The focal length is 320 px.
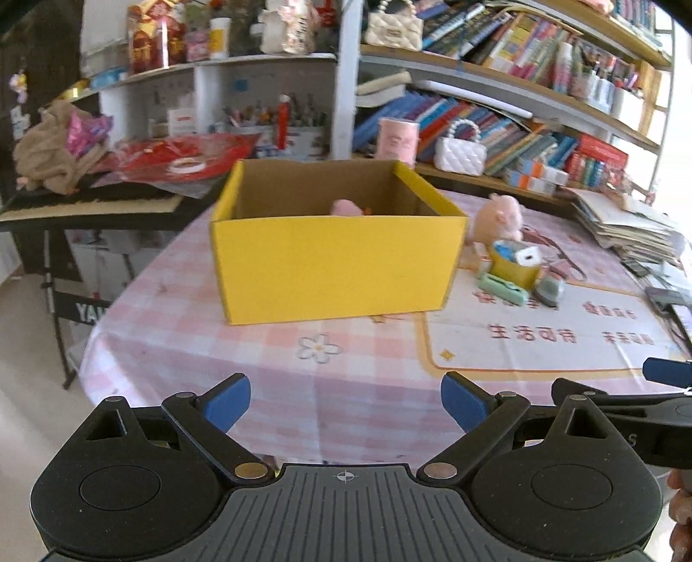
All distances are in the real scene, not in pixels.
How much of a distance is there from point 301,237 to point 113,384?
322mm

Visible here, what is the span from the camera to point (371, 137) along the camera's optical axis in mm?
747

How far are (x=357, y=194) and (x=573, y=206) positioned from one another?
2.174 feet

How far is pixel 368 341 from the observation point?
12.60 inches

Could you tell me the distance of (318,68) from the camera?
0.81 metres

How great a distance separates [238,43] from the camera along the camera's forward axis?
0.64 m

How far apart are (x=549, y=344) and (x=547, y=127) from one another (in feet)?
2.43

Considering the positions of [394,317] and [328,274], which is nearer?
[328,274]

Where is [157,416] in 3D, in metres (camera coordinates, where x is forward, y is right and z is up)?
(0.081, -0.057, -0.036)

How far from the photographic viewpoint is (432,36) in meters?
0.56

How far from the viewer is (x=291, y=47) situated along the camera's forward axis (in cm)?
54.6

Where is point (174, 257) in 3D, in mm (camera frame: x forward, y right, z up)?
(414, -248, 59)

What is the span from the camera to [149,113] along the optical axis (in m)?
0.91

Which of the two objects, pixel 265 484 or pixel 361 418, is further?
pixel 361 418

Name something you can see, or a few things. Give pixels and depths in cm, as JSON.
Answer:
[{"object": "keyboard stand", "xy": [82, 308], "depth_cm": 85.8}]

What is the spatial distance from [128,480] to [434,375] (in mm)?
276

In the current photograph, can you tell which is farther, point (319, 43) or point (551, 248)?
point (319, 43)

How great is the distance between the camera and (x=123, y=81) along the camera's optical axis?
2.108 ft
